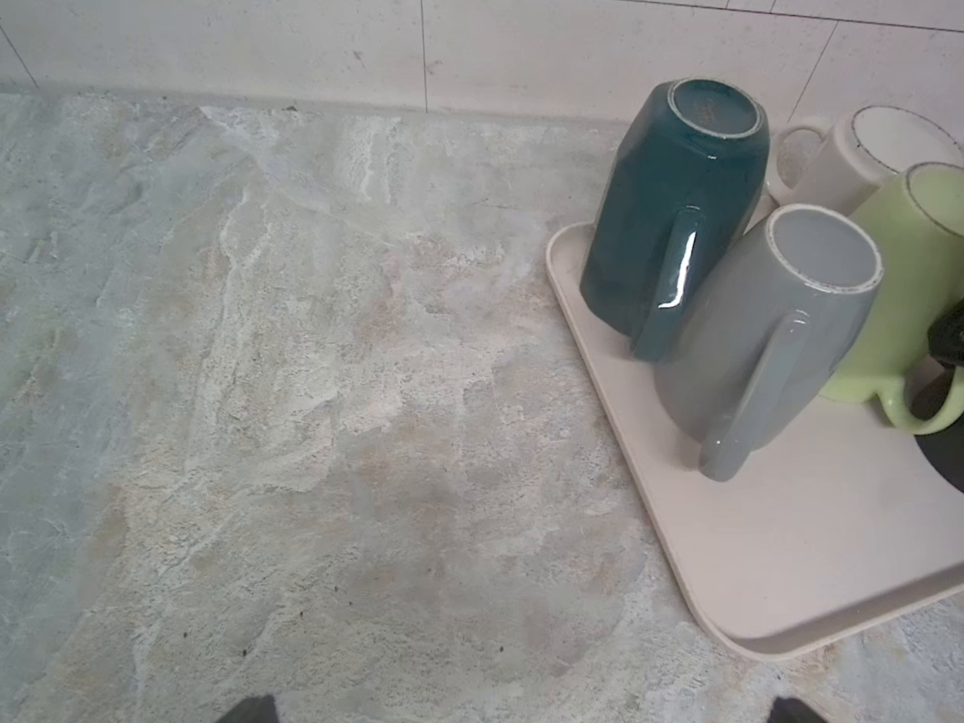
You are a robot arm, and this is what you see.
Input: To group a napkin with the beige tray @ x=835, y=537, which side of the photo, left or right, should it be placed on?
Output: Right
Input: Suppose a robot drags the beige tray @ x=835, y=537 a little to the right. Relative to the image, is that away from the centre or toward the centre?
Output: Away from the centre
